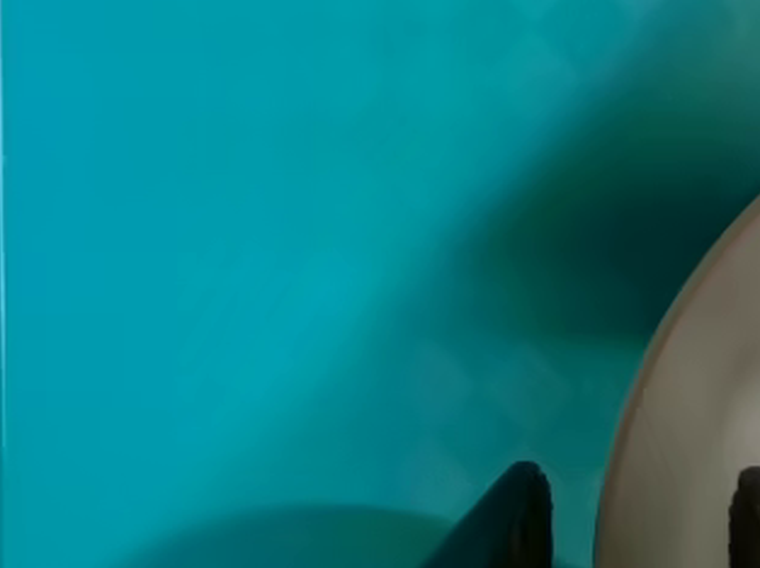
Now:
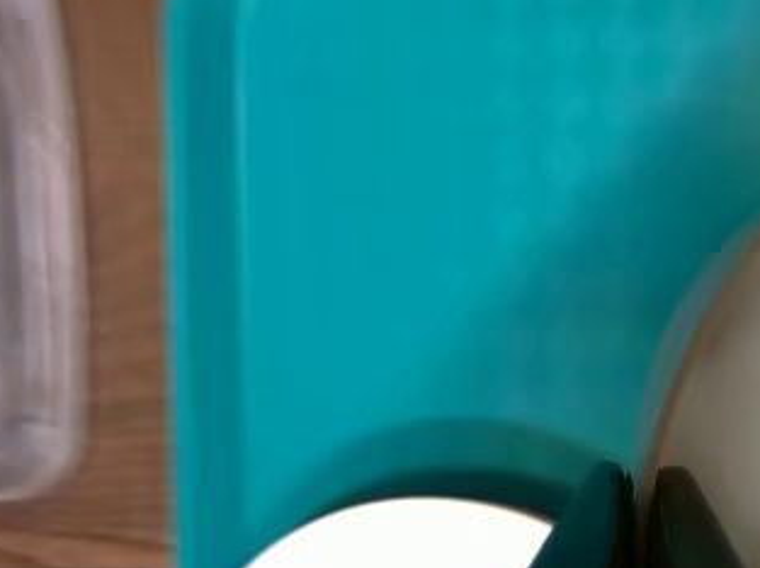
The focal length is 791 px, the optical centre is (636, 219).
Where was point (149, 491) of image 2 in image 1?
out of view
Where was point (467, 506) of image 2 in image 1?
out of view
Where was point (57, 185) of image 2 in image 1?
out of view
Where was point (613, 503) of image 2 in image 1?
on the gripper
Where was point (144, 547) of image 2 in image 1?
out of view
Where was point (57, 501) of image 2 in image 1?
out of view
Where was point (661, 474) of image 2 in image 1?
on the gripper
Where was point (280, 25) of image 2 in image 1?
out of view
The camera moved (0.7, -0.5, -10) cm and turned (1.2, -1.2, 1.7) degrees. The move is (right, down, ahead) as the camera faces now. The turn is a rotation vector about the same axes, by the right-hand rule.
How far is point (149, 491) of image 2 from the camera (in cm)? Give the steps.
Same point in image 1: out of view, so can't triangulate
Depth ≈ 26.7 cm
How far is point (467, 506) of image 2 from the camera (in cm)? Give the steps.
Same point in image 1: out of view, so can't triangulate
Depth ≈ 22.5 cm
